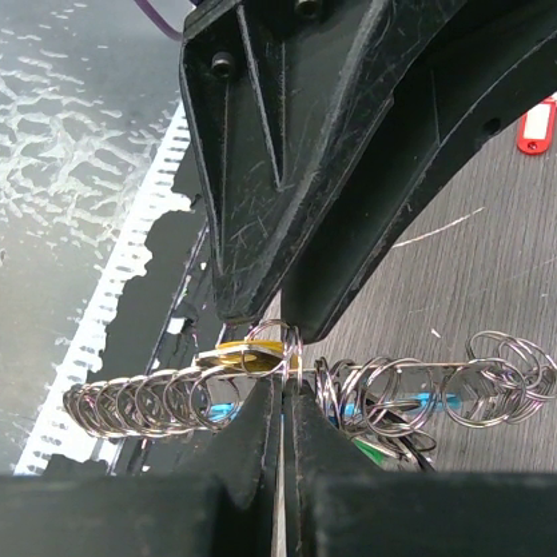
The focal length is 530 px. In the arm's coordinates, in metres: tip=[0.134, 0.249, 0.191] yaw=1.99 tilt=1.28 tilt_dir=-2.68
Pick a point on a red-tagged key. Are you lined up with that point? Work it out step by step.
Red-tagged key: pixel (536, 123)
Where the gripper would land if lowered straight down: (329, 472)
Gap right in the image: about 0.156 m
Gap up in the image: about 0.234 m
Image right, in the arm's axes = (cos(yaw), sin(yaw)) = (cos(1.99), sin(1.99)) = (-0.407, 0.913)
Image up, in the arm's axes = (-sin(yaw), cos(yaw)) = (-0.913, -0.407)
Move = gap right * image right + gap up * image up = 0.156 * (-0.407, 0.913) + 0.234 * (-0.913, -0.407) = (-0.277, 0.047) m
New position = tip + move = (0.134, 0.249) + (-0.277, 0.047) = (-0.143, 0.296) m
Length of the move = sqrt((-0.277)^2 + 0.047^2) = 0.281 m
Lined up (within 0.02 m)? 0.281 >= 0.02, so no
